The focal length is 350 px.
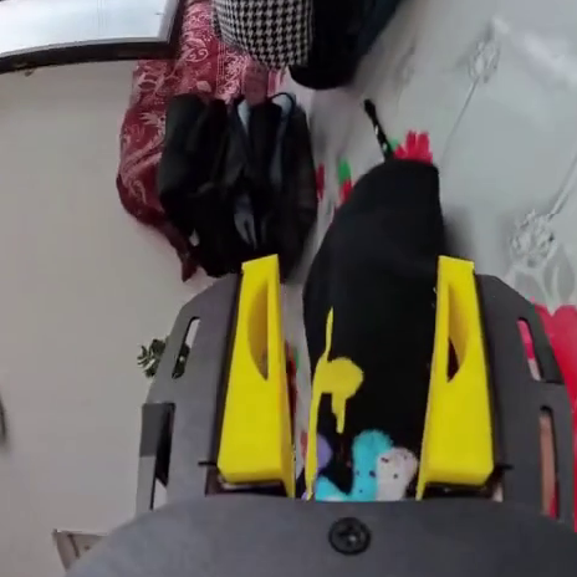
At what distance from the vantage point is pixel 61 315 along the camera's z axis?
174.1cm

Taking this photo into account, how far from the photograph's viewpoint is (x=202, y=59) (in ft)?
4.627

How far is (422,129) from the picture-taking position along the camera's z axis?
28.2 centimetres

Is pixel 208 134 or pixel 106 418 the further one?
pixel 106 418

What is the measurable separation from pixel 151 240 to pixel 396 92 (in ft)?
5.840

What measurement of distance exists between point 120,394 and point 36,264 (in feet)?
2.824

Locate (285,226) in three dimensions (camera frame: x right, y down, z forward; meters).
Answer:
(-0.008, -0.132, 0.747)

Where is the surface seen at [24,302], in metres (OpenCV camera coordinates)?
(-1.501, 0.102, 1.683)

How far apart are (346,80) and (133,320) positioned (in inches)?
68.14

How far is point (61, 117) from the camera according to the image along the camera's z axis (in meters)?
1.739

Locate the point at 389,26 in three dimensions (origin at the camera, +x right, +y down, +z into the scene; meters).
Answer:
(0.107, -0.296, 0.314)

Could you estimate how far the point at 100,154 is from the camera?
1.804 m

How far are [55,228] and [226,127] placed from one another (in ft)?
5.113

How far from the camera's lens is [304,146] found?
2.464ft

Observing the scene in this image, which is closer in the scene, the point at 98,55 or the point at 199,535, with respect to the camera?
the point at 199,535

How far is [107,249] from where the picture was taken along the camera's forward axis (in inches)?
71.54

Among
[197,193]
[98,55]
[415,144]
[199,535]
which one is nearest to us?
[199,535]

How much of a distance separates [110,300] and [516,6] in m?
2.027

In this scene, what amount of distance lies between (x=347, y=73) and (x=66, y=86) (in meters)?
2.185

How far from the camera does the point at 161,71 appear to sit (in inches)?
57.55

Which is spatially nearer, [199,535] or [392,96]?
[199,535]

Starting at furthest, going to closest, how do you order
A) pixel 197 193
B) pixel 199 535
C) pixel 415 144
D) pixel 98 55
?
pixel 98 55
pixel 197 193
pixel 415 144
pixel 199 535

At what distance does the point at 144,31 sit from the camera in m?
1.417
